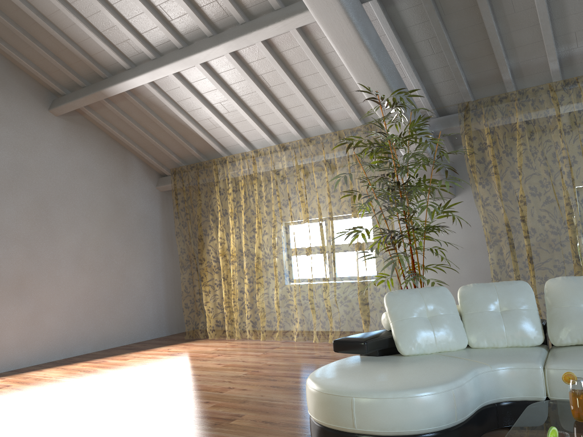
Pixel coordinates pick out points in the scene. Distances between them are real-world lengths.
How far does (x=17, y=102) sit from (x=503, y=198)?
9608 millimetres

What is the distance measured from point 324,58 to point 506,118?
23.5 ft

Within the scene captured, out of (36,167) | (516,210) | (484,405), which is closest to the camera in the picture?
(484,405)

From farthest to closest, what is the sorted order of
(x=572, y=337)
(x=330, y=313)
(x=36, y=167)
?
(x=330, y=313) > (x=36, y=167) > (x=572, y=337)

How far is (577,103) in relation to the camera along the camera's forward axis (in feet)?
31.6

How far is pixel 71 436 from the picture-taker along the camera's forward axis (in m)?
3.29

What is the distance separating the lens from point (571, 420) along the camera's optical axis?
6.70 feet

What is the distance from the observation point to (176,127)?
22.9 feet

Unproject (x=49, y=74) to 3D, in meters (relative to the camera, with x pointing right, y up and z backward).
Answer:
(-3.08, 1.83, -6.42)

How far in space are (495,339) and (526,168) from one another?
344 inches

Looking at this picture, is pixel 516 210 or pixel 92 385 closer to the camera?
pixel 92 385

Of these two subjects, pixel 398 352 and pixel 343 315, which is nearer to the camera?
pixel 398 352

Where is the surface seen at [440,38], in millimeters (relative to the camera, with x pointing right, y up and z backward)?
(1414, 1705, -4777)

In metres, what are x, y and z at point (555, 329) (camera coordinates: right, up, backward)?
(1.62, -0.68, -3.10)

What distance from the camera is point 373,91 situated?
4.83 m

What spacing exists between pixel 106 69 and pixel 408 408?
5396 millimetres

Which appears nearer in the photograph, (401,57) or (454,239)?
(401,57)

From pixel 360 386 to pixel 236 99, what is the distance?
4402 millimetres

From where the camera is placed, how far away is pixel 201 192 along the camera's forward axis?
17884 millimetres

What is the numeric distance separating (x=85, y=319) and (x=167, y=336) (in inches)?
58.8

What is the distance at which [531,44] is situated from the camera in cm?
474

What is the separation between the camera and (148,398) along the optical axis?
415cm

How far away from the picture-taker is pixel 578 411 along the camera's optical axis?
6.57ft
